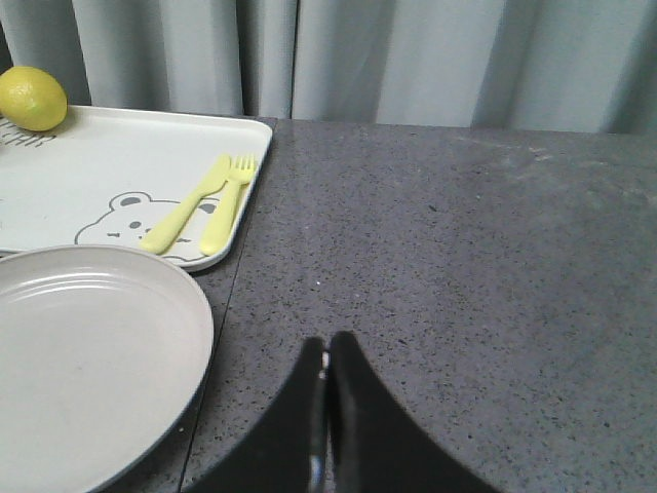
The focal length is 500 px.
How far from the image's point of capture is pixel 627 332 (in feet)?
1.197

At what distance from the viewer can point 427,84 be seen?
642 mm

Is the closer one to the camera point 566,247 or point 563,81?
point 566,247

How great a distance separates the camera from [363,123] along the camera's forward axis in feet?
2.113

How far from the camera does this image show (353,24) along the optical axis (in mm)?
604

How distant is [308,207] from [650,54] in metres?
0.479

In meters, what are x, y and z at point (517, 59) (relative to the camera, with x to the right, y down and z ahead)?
(0.240, -0.219, 0.636)

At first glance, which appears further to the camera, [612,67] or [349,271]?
[612,67]

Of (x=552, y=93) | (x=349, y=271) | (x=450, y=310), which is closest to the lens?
(x=450, y=310)

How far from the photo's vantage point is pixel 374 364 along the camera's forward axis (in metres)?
0.329

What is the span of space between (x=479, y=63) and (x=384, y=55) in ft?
0.379

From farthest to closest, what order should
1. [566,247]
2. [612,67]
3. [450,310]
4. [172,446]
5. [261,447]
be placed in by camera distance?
[612,67], [566,247], [450,310], [172,446], [261,447]

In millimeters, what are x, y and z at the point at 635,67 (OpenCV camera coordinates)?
(379, -204, 623)

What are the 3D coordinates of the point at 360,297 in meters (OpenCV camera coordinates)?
(0.027, 0.047, 0.380)

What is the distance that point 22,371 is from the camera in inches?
12.22

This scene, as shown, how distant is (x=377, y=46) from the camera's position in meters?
0.627

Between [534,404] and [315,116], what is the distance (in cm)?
45.6

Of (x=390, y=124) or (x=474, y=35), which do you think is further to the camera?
(x=390, y=124)

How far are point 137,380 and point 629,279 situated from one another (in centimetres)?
37.9

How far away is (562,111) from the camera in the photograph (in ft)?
2.166

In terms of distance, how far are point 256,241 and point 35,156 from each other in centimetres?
26.9

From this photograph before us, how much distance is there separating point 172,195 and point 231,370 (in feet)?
0.704

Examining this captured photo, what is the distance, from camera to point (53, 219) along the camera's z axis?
1.432 ft
